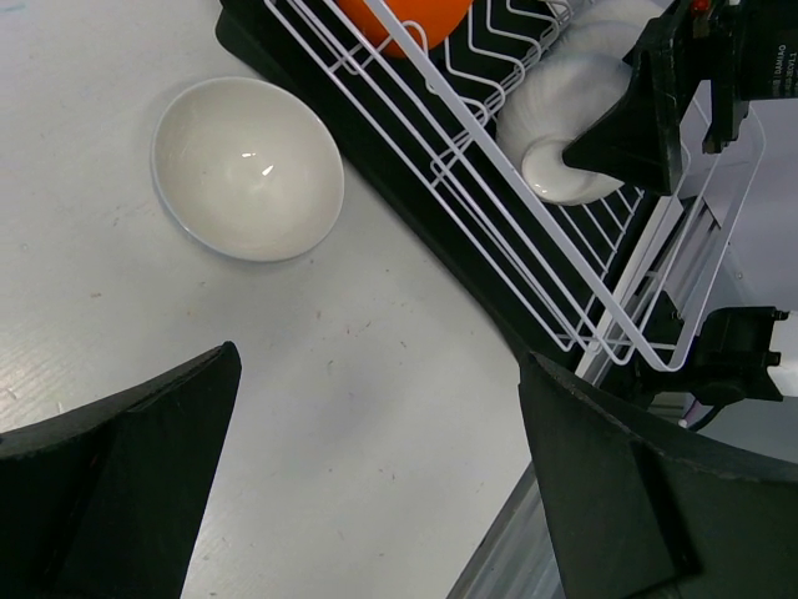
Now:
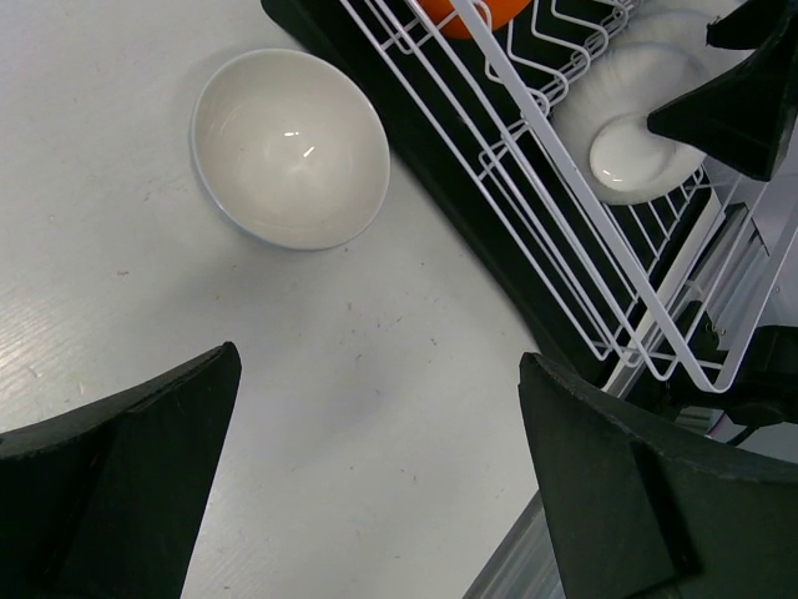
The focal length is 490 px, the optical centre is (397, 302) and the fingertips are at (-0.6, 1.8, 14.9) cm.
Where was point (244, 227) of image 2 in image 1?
[210, 245]
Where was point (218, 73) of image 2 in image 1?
[174, 102]
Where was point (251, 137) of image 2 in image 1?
[212, 161]
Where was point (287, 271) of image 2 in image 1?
[255, 284]
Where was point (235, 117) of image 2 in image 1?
[194, 143]
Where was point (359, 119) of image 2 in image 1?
[312, 137]
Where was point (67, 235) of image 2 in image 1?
[40, 262]
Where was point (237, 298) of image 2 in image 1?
[208, 313]
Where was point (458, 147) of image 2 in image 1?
[409, 158]
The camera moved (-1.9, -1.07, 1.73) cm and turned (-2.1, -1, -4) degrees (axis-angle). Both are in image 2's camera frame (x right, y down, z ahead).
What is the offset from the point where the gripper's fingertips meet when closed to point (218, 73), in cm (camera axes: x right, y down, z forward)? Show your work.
Match in image 1: (174, 102)
Lens distortion: small
Without the rotation = (174, 102) rotated by (2.1, 1, 4) degrees = (196, 67)
Shift in x = 196 - 218 = -22 px
Pixels from centre = 196 - 397 = -201 px
Depth = (focal length * move right - pixels from centre * move ahead) / shift = (490 * (-1.9) - (-201) * 1.73) / (-22) = (-931 - (-347.73)) / (-22) = -583.27 / (-22) = 26.5 cm
Right of the camera ~ -9.8 cm
Down from the camera ~ -12.6 cm
Offset = (right, down, depth) - fingertips = (-9.8, -12.6, 26.5) - (-0.6, 1.8, 14.9) = (-9.2, -14.4, 11.6) cm
Between the fingers? no
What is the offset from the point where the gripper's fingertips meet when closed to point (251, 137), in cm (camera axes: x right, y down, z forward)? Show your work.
Match in image 1: (212, 161)
Lens distortion: small
Without the rotation = (212, 161) rotated by (2.1, 1, 4) degrees = (231, 130)
Shift in x = 231 - 251 = -20 px
Pixels from centre = 231 - 397 = -166 px
Depth = (focal length * move right - pixels from centre * move ahead) / shift = (490 * (-1.9) - (-166) * 1.73) / (-20) = (-931 - (-287.18)) / (-20) = -643.82 / (-20) = 32.2 cm
Right of the camera = (x - centre x) * depth / focal length = (251 - 397) * 32.2 / 490 = -9.6 cm
Down from the camera = (y - centre y) * depth / focal length = (137 - 302) * 32.2 / 490 = -10.8 cm
Offset = (right, down, depth) - fingertips = (-9.6, -10.8, 32.2) - (-0.6, 1.8, 14.9) = (-9.0, -12.6, 17.3) cm
Between the fingers? no
